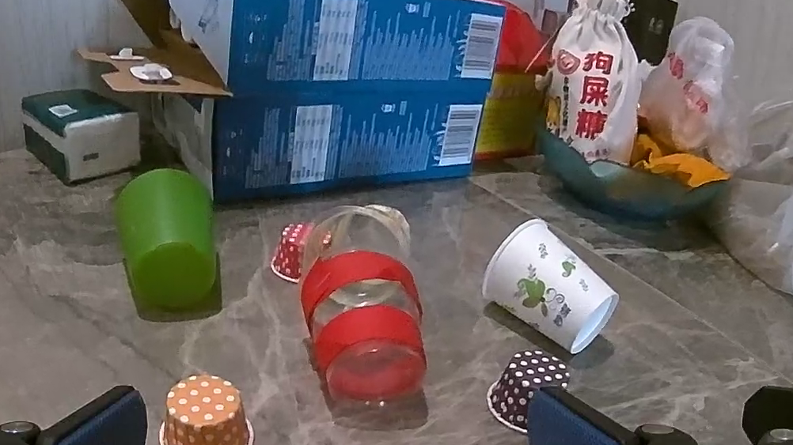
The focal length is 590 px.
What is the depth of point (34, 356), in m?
0.320
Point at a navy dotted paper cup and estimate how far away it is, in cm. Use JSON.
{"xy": [531, 371], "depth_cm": 31.3}
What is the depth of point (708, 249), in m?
0.563
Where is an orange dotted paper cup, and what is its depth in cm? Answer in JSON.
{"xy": [206, 432], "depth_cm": 26.1}
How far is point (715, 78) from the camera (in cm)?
50.2
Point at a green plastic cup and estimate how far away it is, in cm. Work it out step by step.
Location: (161, 207)
Opposite edges: (121, 244), (212, 235)
Apparent size = sqrt((212 - 121)^2 + (244 - 235)^2) = 91 px
Actual size ≈ 6.0 cm
Depth = focal length * actual size / apparent size = 590 * 6.0 / 91 = 38.9 cm
